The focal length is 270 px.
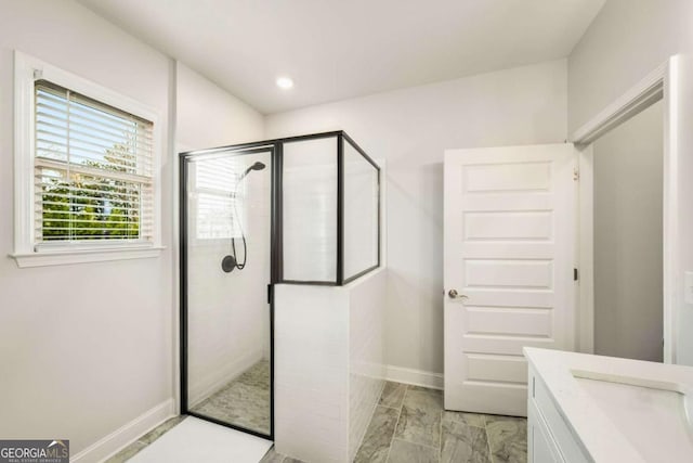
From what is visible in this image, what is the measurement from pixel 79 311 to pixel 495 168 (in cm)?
281

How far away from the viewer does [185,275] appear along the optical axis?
2.03m

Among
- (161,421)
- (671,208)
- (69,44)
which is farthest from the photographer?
(161,421)

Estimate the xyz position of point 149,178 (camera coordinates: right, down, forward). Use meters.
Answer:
(-1.36, -0.37, 1.88)

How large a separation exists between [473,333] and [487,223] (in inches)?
33.2

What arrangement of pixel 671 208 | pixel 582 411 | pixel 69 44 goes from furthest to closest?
pixel 69 44, pixel 671 208, pixel 582 411

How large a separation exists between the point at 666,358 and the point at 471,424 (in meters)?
1.23

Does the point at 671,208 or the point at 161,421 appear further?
the point at 161,421

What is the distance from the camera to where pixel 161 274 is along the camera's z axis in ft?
6.39

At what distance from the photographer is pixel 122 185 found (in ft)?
5.74

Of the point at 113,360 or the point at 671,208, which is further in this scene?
the point at 113,360

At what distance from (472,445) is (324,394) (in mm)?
1045

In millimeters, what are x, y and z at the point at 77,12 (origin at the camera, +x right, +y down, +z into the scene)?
(-1505, -1223, 1521)

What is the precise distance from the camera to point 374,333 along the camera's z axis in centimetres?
212

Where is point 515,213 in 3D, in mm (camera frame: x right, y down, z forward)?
(1253, -136, 2012)

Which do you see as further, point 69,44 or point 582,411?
point 69,44

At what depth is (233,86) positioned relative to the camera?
2426 millimetres

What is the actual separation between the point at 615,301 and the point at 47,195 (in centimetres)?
376

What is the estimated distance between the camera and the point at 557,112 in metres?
2.11

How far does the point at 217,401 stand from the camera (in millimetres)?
2076

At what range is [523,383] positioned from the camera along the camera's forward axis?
2.00 m

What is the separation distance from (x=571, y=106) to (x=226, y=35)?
8.23 ft

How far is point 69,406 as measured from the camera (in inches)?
58.4
